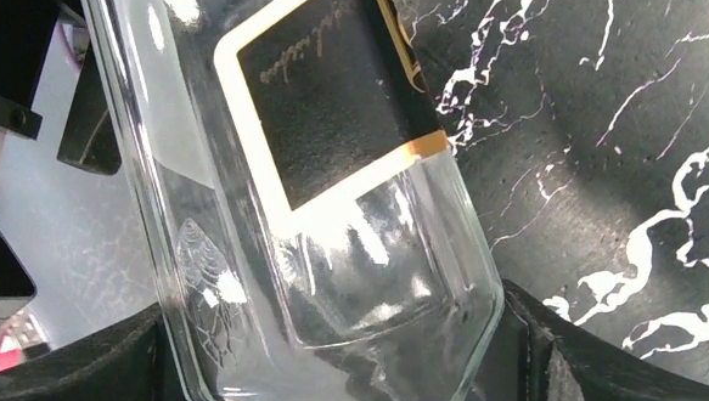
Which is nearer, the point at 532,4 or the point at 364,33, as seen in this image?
the point at 364,33

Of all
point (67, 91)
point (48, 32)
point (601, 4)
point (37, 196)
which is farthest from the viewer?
point (37, 196)

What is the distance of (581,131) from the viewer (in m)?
0.276

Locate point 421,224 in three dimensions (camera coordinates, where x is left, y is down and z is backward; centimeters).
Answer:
(-1.2, 0.4, -9.2)

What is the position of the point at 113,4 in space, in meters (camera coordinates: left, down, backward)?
(0.048, -0.039, -0.110)

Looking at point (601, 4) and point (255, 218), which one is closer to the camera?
point (255, 218)

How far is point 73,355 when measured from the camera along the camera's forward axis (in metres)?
0.089

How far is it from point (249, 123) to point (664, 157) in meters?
0.233

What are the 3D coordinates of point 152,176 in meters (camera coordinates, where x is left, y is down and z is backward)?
(0.040, -0.005, -0.106)

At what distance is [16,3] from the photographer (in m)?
0.171

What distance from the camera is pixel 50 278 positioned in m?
0.670

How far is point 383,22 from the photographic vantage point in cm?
9.5

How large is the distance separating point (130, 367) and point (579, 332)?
81mm

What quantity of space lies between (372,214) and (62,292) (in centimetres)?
67.7

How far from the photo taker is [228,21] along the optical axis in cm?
10.2

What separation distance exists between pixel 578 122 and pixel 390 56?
0.708 ft

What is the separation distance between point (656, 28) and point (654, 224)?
0.096 metres

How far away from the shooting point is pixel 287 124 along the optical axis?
96mm

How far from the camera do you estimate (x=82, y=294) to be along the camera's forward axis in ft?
2.059

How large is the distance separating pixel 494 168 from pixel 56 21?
8.81 inches

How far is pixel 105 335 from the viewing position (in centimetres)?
9.7

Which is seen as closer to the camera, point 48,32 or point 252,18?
point 252,18

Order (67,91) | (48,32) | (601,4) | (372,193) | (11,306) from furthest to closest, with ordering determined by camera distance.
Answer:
(67,91), (601,4), (48,32), (11,306), (372,193)
